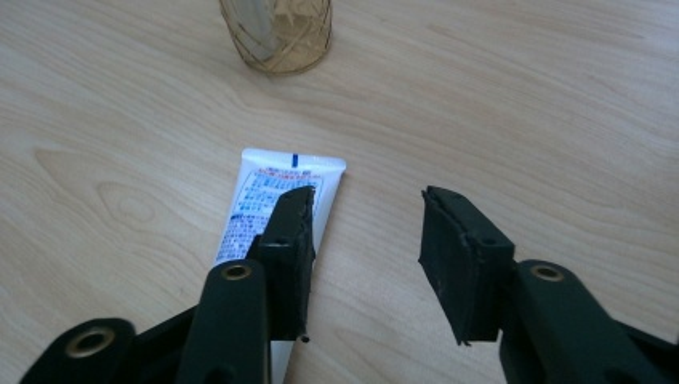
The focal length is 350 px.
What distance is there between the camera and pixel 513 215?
188mm

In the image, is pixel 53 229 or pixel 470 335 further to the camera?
pixel 53 229

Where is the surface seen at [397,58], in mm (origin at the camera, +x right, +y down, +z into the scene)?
(43, -97, 249)

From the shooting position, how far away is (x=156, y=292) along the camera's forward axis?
176 millimetres

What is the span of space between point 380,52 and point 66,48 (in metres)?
0.243

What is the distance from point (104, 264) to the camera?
0.184 m

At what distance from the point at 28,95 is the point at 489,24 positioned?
0.342m

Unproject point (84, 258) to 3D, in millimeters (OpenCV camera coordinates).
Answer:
(-137, 35, 186)

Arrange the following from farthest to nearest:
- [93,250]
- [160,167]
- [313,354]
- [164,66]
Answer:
[164,66]
[160,167]
[93,250]
[313,354]

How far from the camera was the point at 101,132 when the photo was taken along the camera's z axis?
0.746 feet

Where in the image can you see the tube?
(269, 202)

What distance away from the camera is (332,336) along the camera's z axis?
16.2 cm

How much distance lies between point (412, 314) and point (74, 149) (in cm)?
22.9

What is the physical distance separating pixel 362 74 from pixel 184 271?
169mm

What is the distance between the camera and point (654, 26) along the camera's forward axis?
25.5cm

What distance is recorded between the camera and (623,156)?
20.4 cm

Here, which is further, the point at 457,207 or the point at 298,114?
the point at 298,114

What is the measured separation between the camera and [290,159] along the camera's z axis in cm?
20.2
